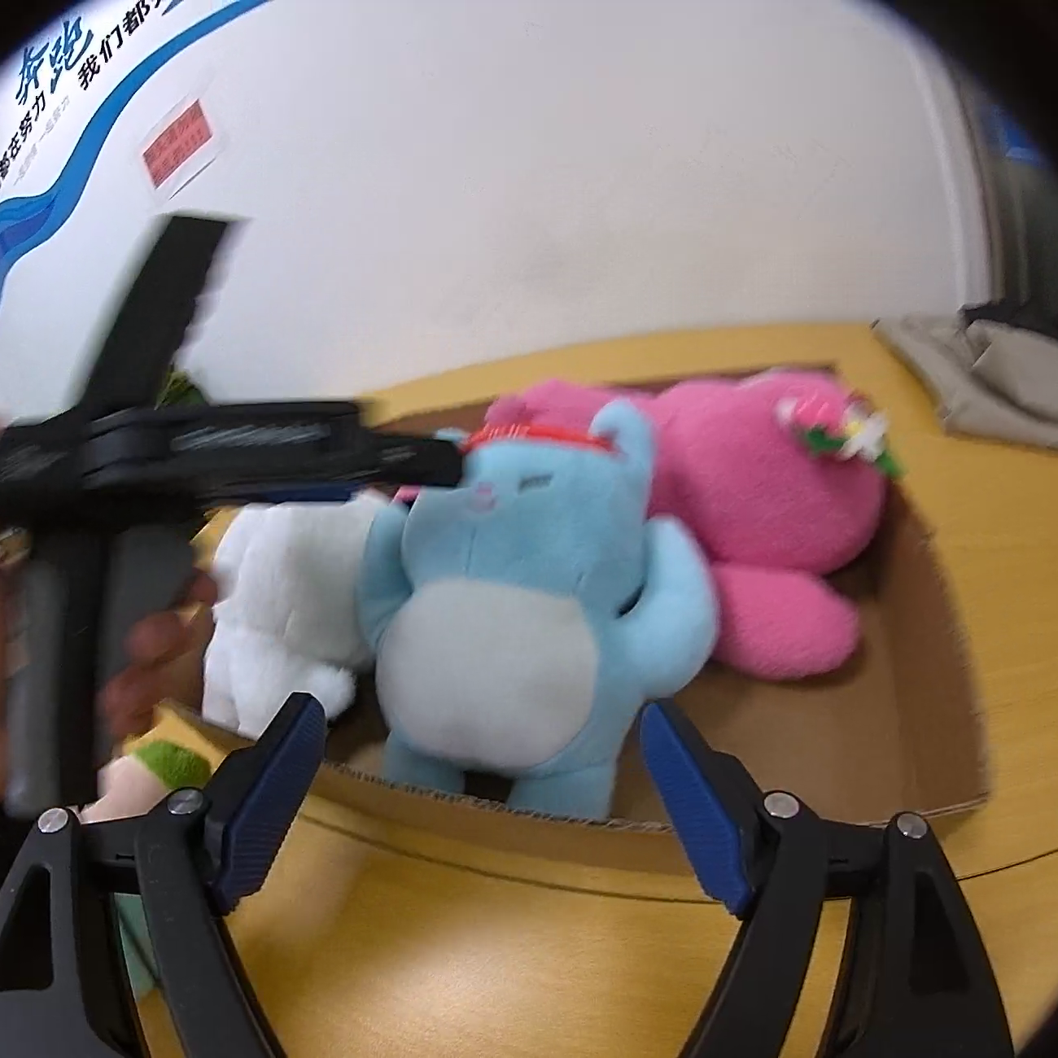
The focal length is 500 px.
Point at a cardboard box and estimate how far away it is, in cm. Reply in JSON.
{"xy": [883, 736], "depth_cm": 18.3}
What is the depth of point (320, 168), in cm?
65.7
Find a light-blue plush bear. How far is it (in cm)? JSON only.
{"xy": [526, 608], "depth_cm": 20.8}
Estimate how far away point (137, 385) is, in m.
0.119
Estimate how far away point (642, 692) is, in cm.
21.7
